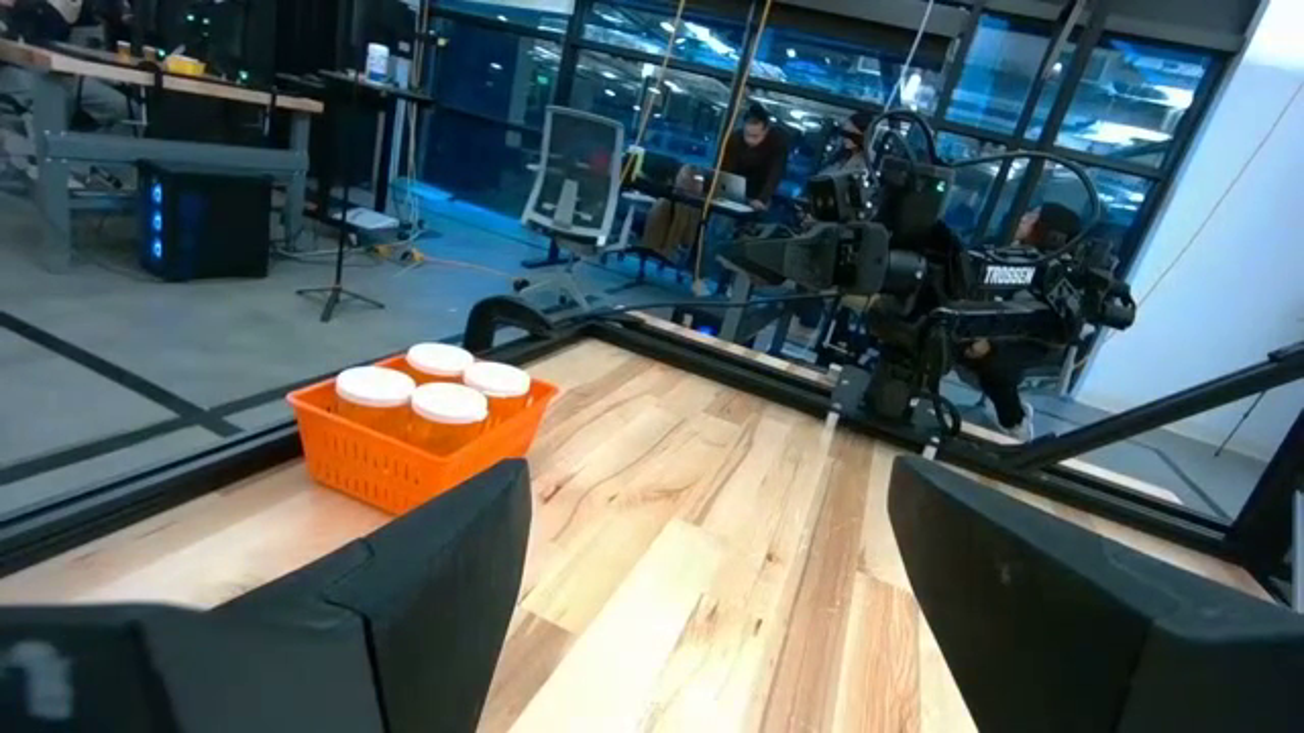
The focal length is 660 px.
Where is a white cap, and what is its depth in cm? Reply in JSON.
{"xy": [369, 385], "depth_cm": 39.7}
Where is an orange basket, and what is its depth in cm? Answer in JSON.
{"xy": [373, 467], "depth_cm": 38.5}
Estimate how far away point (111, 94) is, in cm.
273.6
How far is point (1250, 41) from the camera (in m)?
3.144
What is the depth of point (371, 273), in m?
3.547
